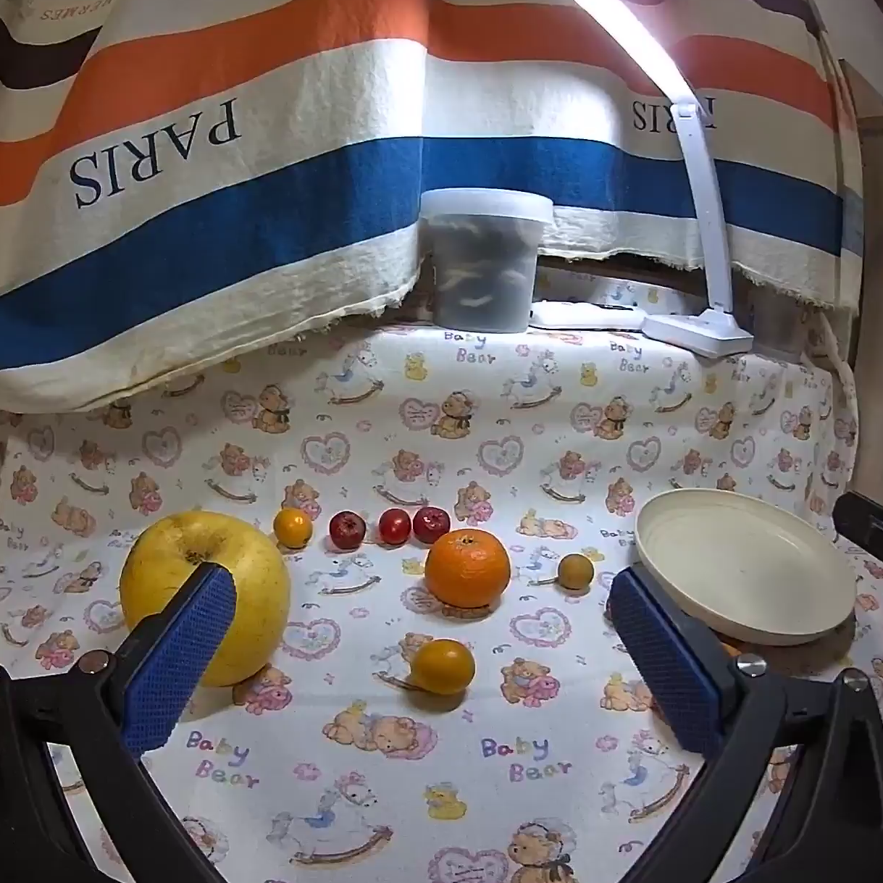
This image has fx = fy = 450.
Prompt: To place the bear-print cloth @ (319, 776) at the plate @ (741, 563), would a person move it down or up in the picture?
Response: Up

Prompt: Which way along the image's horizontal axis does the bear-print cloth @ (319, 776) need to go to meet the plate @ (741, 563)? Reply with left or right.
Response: Right

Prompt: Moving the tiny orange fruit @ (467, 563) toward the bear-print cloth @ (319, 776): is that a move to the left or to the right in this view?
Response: Left

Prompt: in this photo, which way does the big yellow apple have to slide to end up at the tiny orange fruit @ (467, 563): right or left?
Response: Right

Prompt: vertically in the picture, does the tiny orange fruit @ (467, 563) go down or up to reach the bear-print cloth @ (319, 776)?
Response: Down

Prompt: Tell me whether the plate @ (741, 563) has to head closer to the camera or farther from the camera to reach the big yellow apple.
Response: Closer

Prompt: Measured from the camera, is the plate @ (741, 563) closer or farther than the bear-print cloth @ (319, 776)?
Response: Farther

